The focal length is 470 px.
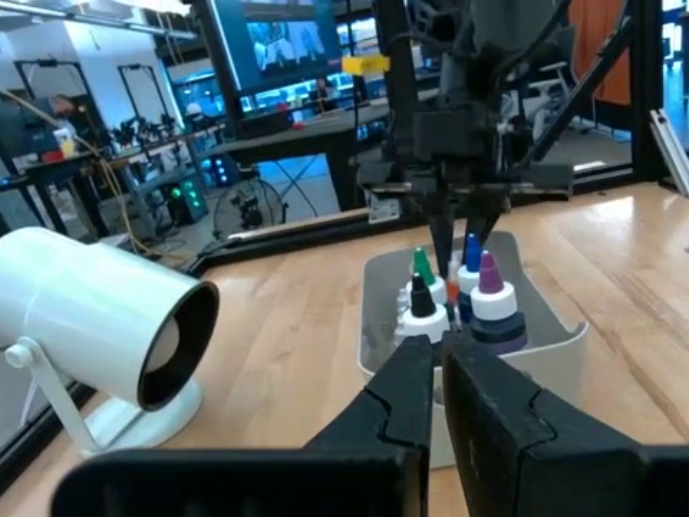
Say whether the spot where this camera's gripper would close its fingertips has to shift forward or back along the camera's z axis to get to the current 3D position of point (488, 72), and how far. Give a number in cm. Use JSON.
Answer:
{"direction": "forward", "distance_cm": 22.9}

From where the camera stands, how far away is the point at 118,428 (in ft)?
1.341

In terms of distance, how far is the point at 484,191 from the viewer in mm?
361

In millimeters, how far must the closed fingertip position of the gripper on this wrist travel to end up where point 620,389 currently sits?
286

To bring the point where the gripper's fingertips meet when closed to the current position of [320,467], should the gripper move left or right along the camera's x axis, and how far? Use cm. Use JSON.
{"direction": "left", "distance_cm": 2.2}

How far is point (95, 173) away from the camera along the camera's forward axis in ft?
13.894

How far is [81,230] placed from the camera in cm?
439.3

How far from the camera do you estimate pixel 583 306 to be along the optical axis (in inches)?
16.71

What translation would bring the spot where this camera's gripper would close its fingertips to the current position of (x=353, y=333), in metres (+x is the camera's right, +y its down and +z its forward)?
(-0.010, 0.059, 0.380)

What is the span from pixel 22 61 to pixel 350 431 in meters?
5.263

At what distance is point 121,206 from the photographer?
428.5 cm

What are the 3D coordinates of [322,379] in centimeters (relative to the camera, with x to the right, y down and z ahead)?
(-1.9, 11.0, 42.5)

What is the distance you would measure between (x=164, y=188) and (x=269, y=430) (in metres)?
4.509

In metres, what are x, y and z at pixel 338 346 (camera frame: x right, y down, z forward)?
(-0.005, 0.089, 0.473)

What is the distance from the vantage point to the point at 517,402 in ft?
0.223

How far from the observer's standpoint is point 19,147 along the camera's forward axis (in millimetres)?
3937

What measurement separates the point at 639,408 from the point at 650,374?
0.132 feet

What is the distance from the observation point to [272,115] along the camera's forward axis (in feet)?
4.290

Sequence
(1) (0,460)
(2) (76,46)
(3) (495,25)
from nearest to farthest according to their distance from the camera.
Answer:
(3) (495,25), (1) (0,460), (2) (76,46)

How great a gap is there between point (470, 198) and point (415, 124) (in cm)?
7.5

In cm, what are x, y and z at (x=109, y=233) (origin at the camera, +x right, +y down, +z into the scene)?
(-209.7, -22.5, 439.1)

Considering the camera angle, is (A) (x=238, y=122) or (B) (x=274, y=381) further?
(A) (x=238, y=122)

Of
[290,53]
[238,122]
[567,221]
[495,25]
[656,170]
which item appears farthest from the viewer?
[290,53]

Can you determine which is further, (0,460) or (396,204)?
(396,204)

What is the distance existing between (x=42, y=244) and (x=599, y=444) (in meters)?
0.418

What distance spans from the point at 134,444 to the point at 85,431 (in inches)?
1.47
